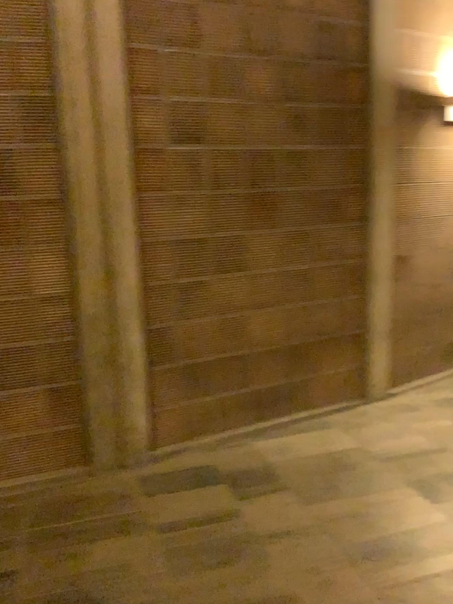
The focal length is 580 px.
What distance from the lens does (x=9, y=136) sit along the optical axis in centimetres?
286

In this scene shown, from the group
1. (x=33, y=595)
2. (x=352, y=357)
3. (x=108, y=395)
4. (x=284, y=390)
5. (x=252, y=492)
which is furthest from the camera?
(x=352, y=357)

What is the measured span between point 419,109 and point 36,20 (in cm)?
263

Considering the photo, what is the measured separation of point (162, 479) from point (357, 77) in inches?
110

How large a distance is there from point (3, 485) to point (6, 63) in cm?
218

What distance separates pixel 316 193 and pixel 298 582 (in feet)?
7.65

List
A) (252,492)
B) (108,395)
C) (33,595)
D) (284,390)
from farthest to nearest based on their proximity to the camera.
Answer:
(284,390) → (108,395) → (252,492) → (33,595)

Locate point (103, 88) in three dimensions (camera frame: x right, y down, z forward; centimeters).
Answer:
(-63, -110, 298)

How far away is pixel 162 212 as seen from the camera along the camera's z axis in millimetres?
3249

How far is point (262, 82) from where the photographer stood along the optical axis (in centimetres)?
342

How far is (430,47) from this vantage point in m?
4.07

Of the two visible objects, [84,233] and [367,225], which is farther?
[367,225]

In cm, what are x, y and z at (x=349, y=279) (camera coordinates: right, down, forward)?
(85, -15, 398)

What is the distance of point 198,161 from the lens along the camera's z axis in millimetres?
3305

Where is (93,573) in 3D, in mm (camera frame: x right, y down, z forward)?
(-562, 1144, 2410)

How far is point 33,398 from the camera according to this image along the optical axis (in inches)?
122

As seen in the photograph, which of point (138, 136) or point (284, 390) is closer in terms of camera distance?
point (138, 136)

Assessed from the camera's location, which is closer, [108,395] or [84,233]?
[84,233]

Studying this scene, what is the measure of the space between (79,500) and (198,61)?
246 cm

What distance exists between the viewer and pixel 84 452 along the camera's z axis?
10.7 feet

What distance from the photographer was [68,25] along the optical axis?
285 cm

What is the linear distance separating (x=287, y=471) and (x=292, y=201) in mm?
1642

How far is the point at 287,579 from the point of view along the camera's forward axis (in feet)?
7.65
